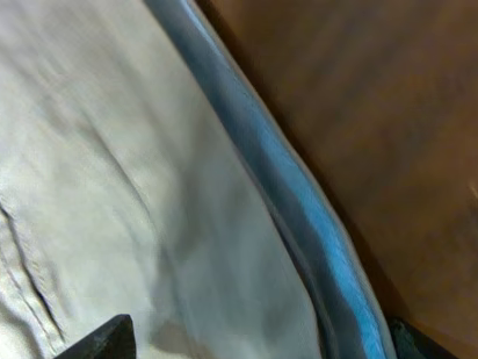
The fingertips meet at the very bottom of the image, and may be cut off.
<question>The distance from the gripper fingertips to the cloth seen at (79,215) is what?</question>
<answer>8cm in a straight line.</answer>
